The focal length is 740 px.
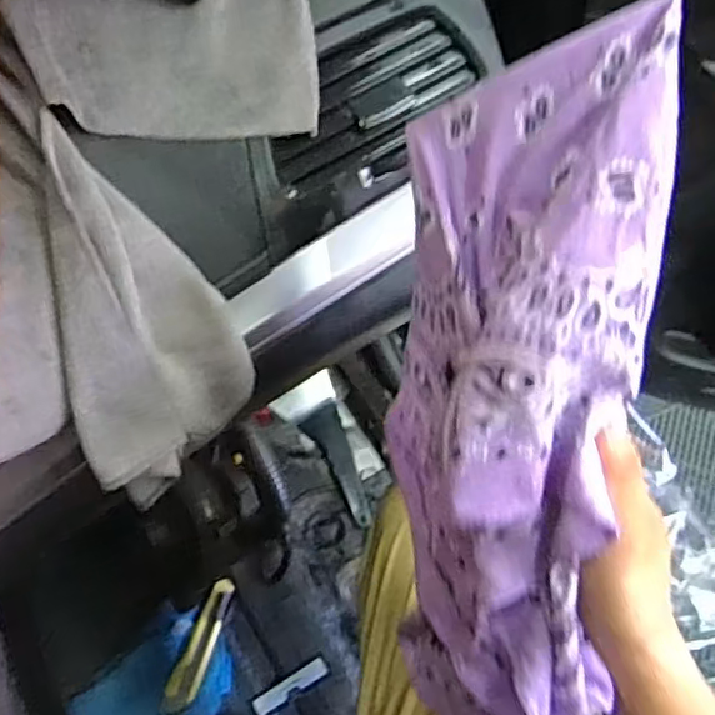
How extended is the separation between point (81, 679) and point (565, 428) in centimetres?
75.7

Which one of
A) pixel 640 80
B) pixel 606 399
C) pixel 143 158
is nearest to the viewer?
pixel 640 80

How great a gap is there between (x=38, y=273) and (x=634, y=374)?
261 millimetres

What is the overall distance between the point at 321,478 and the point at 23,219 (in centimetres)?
70.6

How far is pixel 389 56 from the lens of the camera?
1.296ft

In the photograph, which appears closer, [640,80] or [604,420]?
[640,80]

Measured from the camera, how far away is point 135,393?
0.359 metres

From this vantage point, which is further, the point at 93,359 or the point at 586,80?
the point at 93,359

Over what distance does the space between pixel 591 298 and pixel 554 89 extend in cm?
9.2

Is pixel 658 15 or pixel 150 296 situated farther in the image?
pixel 150 296

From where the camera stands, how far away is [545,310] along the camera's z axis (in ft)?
0.964

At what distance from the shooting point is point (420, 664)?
1.325 ft

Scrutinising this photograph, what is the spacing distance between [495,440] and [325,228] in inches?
6.24

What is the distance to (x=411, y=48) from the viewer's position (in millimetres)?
398

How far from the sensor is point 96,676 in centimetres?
85.8

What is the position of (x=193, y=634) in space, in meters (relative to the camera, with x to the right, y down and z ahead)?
(-0.198, 0.333, 0.890)

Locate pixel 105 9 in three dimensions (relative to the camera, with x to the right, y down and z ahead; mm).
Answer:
(-119, -165, 340)

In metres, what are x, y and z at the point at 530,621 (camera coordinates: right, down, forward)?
(0.076, 0.116, 0.331)

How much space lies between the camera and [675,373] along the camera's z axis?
887mm

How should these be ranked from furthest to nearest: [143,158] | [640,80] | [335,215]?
[335,215] → [143,158] → [640,80]

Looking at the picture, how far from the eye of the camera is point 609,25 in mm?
291

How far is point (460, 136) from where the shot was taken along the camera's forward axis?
0.338 m

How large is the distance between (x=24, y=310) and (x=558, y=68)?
0.257 metres
